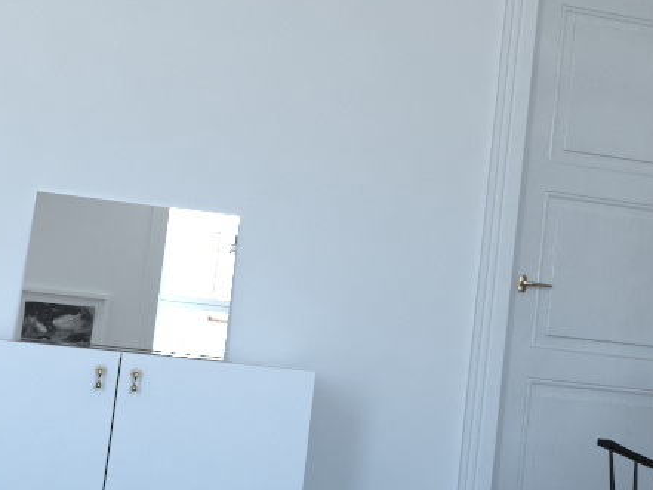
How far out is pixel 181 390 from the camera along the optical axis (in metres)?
4.10

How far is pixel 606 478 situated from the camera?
4928 mm

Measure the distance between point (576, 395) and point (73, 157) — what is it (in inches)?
80.9

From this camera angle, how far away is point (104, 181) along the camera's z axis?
465 centimetres

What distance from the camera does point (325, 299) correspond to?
4.75m

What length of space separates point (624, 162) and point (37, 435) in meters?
2.43

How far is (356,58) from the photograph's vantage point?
482 cm

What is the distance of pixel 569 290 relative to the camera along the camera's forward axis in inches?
195

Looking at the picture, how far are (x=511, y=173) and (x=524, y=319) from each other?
555mm

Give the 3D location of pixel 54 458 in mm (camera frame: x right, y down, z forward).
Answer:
(-808, 636, 4027)

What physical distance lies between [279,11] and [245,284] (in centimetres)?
101

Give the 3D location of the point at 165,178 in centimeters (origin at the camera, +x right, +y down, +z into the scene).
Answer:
(-57, -24, 469)

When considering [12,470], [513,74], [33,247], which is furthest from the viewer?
[513,74]

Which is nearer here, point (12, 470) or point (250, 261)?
point (12, 470)

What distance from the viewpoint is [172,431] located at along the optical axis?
4086 mm

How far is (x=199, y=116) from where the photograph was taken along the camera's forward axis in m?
4.72

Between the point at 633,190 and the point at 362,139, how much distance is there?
1101 millimetres

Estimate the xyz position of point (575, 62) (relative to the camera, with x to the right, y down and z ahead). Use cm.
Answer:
(97, -71, 501)

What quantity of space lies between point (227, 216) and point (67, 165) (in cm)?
58

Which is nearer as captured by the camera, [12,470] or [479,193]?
[12,470]

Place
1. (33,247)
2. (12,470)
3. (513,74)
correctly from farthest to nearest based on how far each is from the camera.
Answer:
1. (513,74)
2. (33,247)
3. (12,470)

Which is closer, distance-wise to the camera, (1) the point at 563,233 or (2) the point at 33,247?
(2) the point at 33,247

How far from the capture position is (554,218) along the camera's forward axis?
4.96 metres
